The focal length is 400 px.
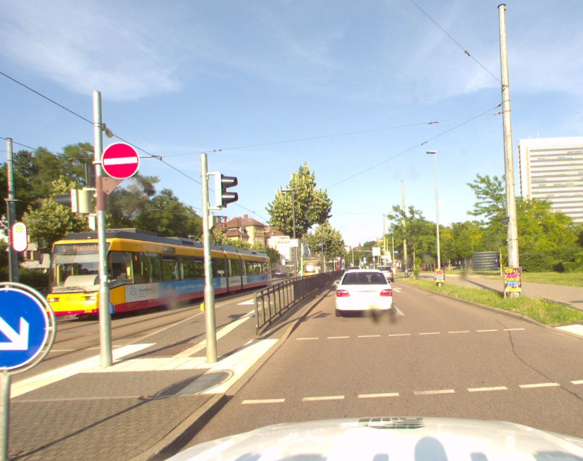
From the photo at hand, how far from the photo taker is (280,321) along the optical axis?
1094cm

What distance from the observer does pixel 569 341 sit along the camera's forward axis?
21.0 ft

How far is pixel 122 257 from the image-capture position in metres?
16.8

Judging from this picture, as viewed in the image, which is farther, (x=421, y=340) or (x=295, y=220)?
(x=295, y=220)

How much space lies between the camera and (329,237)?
39965 mm

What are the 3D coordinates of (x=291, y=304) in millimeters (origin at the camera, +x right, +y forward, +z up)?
(86, 14520, -2628)

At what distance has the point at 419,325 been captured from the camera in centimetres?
942

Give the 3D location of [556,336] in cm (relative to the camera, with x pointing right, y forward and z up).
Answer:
(529, 693, -208)

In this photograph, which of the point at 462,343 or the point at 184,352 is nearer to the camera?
the point at 462,343

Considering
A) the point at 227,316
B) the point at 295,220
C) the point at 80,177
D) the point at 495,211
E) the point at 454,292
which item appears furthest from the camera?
the point at 80,177

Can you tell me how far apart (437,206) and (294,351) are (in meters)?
19.7

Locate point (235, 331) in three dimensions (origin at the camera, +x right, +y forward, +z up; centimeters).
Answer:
(-127, 1002, -241)

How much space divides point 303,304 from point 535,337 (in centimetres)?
945

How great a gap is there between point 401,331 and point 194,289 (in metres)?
15.5

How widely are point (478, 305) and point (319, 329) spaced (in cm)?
677

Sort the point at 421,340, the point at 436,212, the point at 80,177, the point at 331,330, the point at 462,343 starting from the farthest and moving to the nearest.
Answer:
1. the point at 80,177
2. the point at 436,212
3. the point at 331,330
4. the point at 421,340
5. the point at 462,343

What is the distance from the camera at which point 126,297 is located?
54.5 feet

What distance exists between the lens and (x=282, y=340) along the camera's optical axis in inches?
337

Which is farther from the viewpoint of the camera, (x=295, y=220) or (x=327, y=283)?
(x=327, y=283)

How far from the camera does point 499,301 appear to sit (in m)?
12.4

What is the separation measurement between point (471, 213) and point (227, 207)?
30447mm

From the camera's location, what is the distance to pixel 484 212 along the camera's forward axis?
30.0m

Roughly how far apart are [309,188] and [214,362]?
14.5 metres
